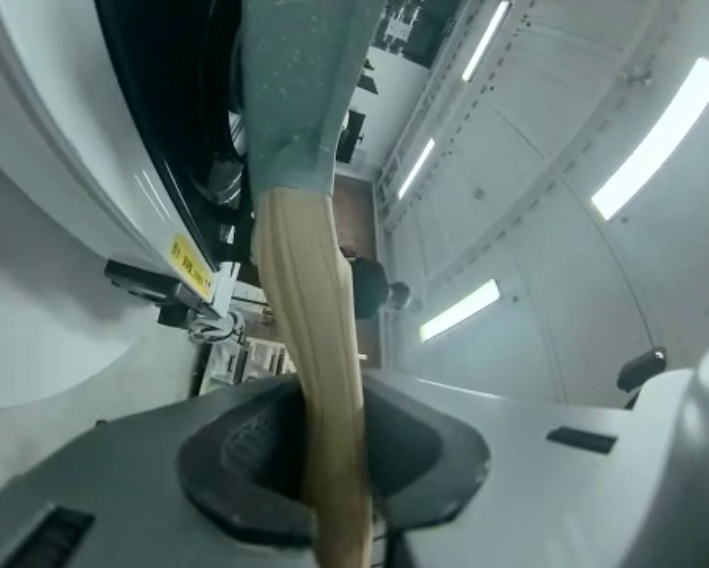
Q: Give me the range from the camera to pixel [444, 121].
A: about 302.1 cm
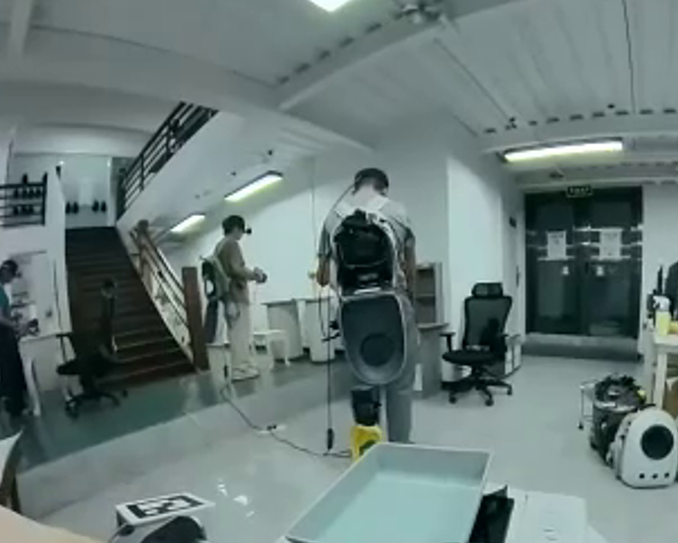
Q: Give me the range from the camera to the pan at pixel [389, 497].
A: about 32.6 cm
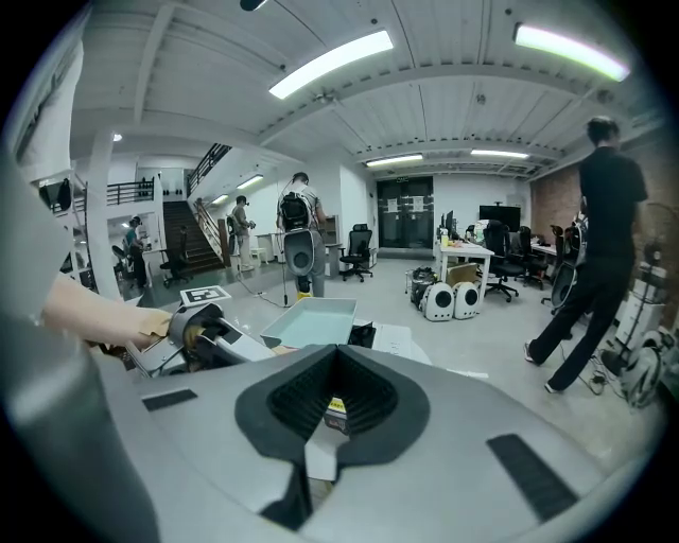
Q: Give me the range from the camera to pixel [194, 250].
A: about 350.7 cm
